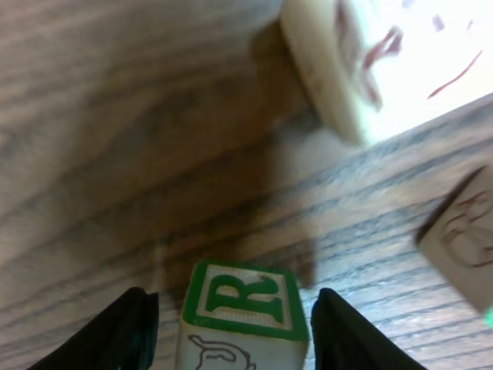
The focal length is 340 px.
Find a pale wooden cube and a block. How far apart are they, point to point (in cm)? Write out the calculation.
Pale wooden cube: pixel (487, 243), depth ≈ 7.5 cm
Block: pixel (242, 322), depth ≈ 7.9 cm
Offset across the image ≈ 5.8 cm
Depth offset = 7.9 - 7.5 = 0.4 cm
Total distance = √(offset across the image² + depth offset²) = √(5.8² + 0.4²) = 5.8 cm
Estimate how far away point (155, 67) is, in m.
0.087
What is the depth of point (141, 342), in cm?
8.5
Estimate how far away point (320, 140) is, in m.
0.090
